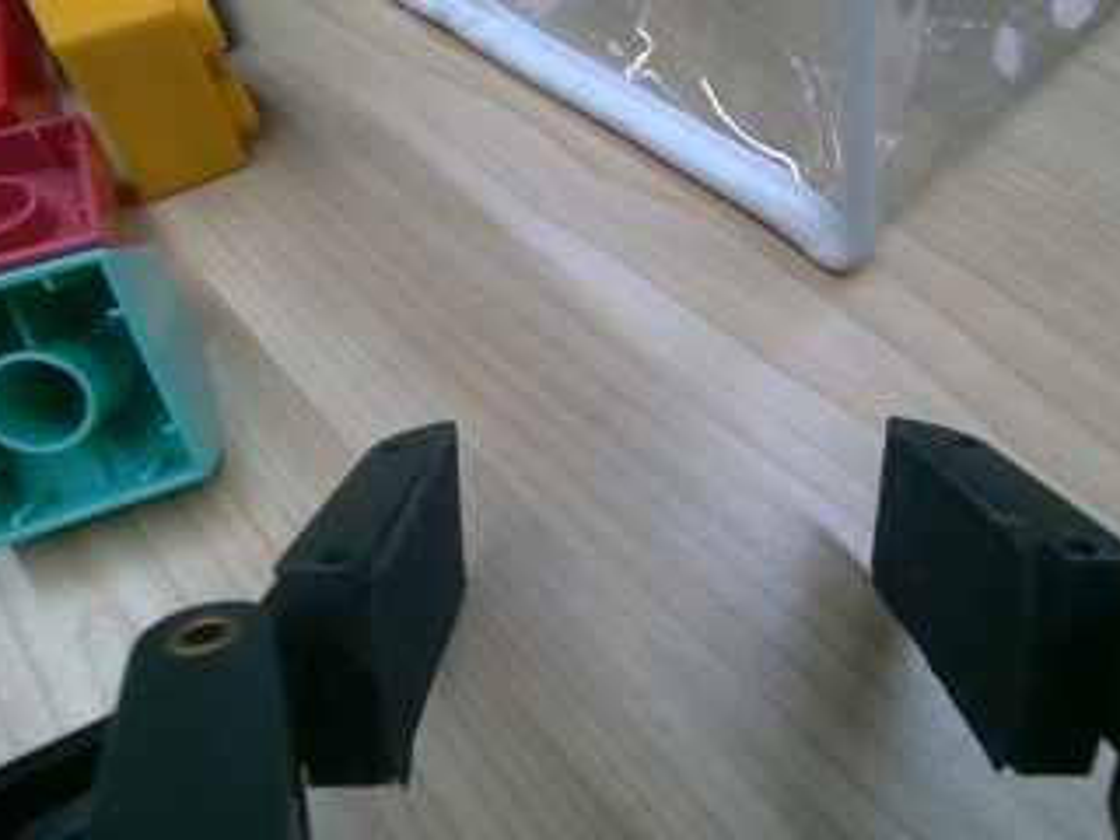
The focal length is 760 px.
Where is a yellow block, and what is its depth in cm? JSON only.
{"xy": [138, 47], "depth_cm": 12.0}
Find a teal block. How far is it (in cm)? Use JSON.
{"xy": [40, 386], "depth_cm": 10.1}
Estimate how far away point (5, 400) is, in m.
0.10
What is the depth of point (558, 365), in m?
0.13
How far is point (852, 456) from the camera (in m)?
0.12
